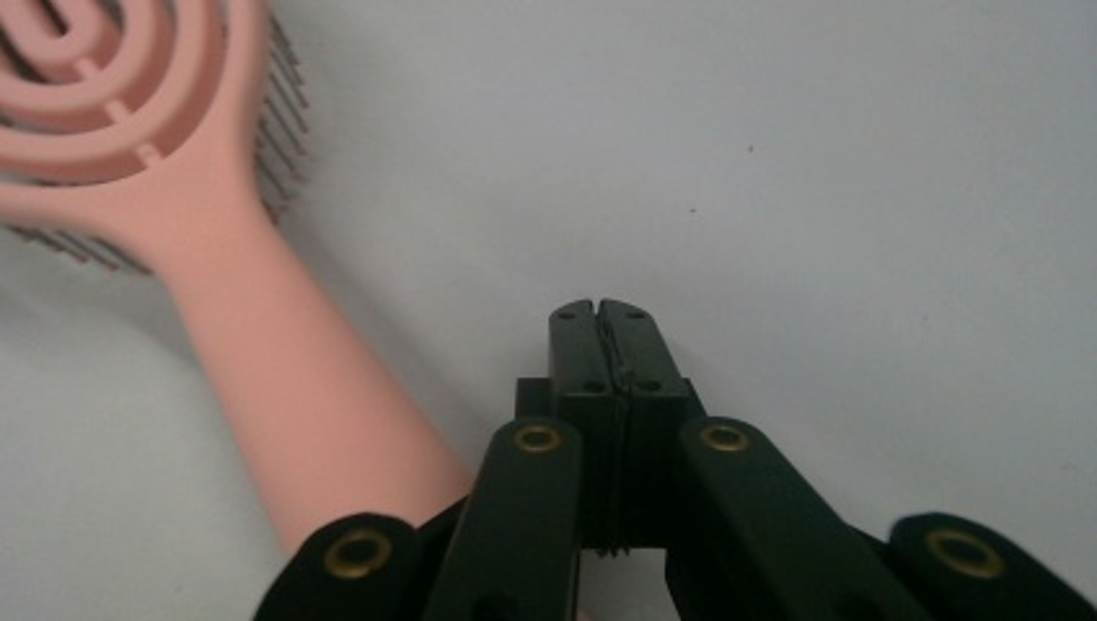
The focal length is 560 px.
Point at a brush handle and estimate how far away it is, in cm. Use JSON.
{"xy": [345, 448], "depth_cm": 7.3}
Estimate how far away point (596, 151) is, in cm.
14.2
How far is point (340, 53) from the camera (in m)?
0.150
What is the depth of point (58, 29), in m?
0.104
